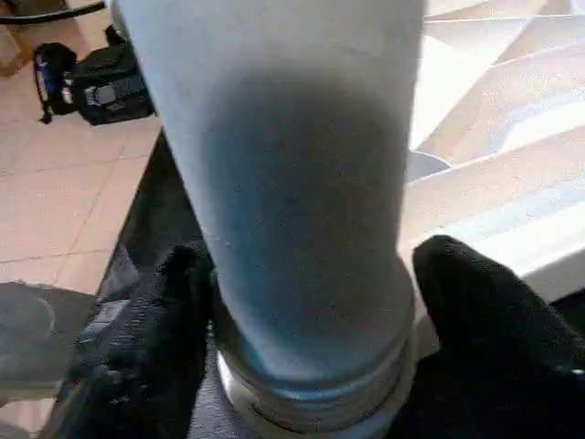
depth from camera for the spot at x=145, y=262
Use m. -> 0.185m.
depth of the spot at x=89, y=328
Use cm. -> 15.8cm.
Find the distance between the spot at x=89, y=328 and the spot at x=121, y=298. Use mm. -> 19mm.
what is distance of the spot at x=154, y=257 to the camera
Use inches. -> 7.3in.
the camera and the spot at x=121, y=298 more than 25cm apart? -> No.
